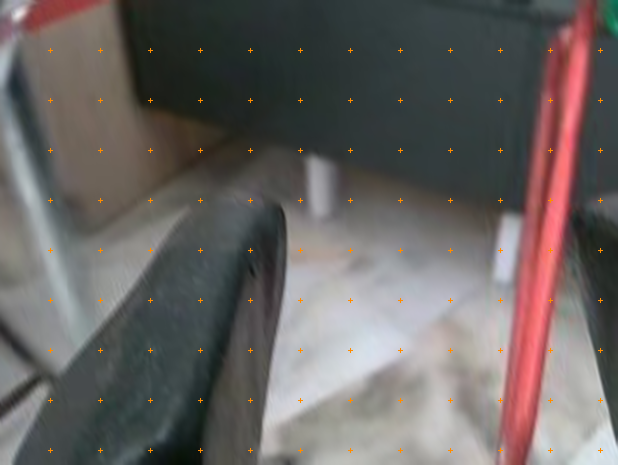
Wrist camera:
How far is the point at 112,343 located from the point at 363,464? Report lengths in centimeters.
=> Somewhere around 95.5 centimeters.
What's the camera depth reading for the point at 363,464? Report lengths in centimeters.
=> About 96.8 centimeters.
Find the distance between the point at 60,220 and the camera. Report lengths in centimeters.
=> It's 51.3 centimeters away.
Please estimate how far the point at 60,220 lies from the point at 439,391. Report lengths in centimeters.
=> Around 69.0 centimeters.
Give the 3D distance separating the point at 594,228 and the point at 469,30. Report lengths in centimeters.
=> I get 89.2 centimeters.
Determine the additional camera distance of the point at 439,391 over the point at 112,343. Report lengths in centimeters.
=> 98.0 centimeters, approximately.
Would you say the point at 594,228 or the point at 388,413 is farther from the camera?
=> The more distant is the point at 388,413.
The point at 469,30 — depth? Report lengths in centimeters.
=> Estimated at 92.0 centimeters.
